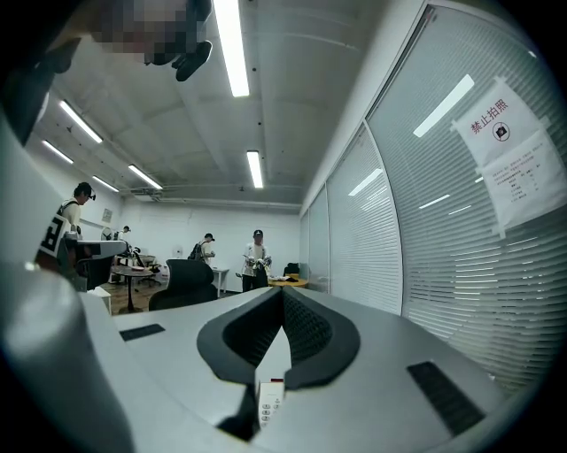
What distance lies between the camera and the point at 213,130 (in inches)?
92.93

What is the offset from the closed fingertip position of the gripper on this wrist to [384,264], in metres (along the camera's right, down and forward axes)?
(0.668, 0.214, 0.631)

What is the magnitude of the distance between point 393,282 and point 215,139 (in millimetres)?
3763

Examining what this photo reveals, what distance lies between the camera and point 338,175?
4.968 ft

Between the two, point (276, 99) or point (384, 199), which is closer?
point (384, 199)

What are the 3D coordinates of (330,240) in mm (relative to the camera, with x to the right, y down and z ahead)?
(615, 220, 1691)

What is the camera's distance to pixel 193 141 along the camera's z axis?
2.567 m

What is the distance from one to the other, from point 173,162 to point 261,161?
2.785 meters

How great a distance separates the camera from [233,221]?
13.661ft

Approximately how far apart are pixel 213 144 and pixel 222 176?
1.426 m

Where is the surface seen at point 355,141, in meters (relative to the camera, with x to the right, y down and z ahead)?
(0.702, -0.805, 1.099)

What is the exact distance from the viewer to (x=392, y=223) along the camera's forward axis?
0.697 metres

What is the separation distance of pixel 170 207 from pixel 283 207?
421.2 centimetres

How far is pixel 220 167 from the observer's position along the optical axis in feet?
11.565

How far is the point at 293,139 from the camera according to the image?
2.546 meters

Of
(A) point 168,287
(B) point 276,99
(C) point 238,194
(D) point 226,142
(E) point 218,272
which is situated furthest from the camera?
(C) point 238,194

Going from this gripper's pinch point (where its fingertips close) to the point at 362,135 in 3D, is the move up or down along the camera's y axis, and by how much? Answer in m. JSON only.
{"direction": "up", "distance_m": 0.838}

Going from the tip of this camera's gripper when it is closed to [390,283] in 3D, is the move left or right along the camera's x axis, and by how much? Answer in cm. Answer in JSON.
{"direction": "right", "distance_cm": 66.6}

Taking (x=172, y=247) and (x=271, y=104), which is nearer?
(x=271, y=104)

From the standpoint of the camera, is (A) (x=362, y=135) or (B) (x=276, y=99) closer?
(A) (x=362, y=135)

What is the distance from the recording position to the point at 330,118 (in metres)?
1.671

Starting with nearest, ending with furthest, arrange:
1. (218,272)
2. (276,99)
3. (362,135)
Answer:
(362,135)
(276,99)
(218,272)

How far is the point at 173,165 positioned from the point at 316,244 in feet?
15.530

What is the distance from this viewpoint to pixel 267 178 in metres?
3.966

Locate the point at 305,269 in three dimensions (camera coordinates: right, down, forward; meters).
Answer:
(0.506, 1.088, 3.053)

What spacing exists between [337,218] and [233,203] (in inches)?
125.63

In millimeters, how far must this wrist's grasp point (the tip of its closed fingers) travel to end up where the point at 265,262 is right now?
2151
